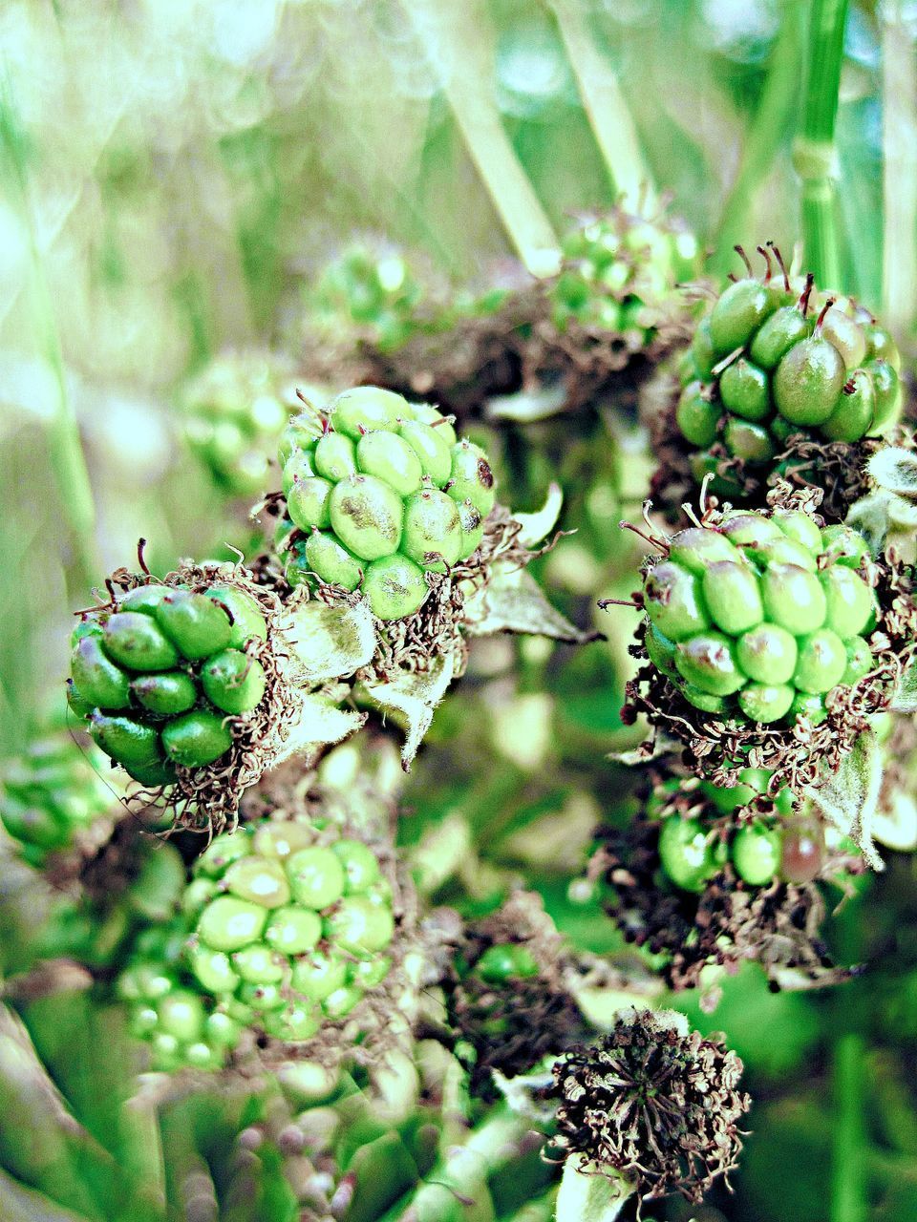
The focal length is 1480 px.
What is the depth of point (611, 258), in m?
0.113
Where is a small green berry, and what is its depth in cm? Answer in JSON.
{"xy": [193, 623], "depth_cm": 7.8}
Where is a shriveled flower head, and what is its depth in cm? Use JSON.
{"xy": [653, 1105], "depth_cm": 9.0}
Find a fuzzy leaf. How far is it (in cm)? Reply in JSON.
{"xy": [855, 795], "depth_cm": 8.3}
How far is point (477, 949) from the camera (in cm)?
10.6
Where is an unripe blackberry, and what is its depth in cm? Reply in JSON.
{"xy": [780, 389], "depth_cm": 8.5}
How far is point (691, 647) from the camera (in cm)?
7.5
